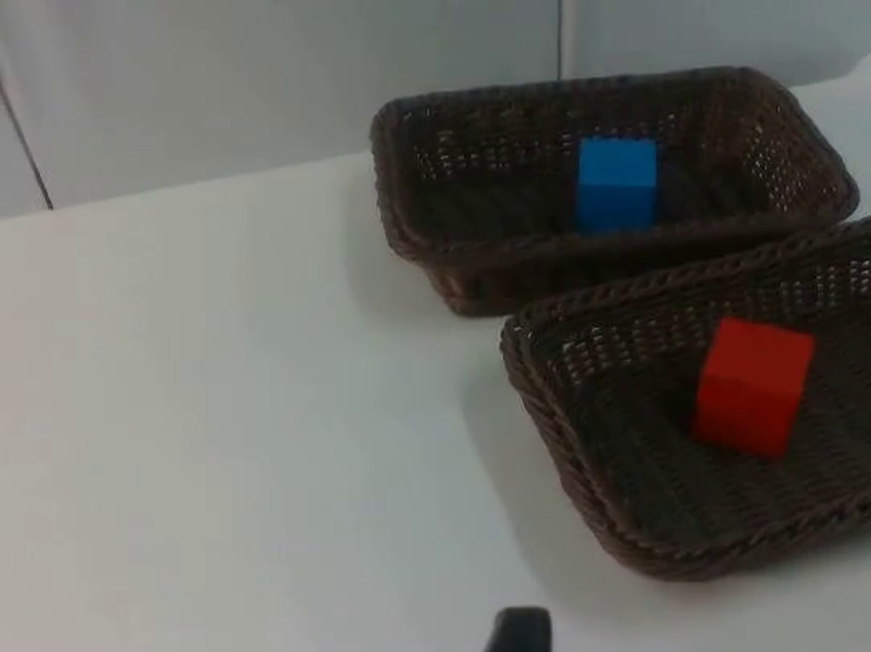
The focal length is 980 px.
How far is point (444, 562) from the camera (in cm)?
50.1
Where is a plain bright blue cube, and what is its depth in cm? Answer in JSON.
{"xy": [616, 199], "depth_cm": 62.3}
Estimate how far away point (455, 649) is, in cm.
46.5
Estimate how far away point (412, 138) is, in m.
0.690
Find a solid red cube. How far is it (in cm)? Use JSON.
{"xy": [756, 368], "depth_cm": 50.5}
